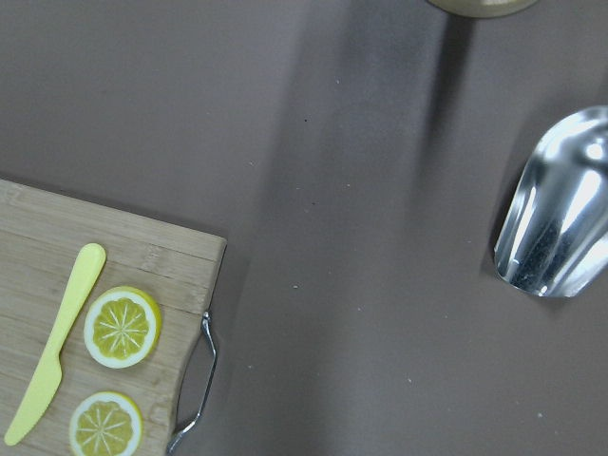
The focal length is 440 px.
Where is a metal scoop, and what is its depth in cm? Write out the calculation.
Location: (552, 246)
Edges: (551, 128), (551, 296)
Size in the image = 296 - 128 = 168 px
Physical size ≈ 12.8 cm
Depth = focal length * physical size / size in the image = 440 * 12.8 / 168 = 33.5 cm
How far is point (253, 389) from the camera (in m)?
0.360
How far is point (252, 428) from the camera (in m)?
0.357
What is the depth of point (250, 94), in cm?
38.7
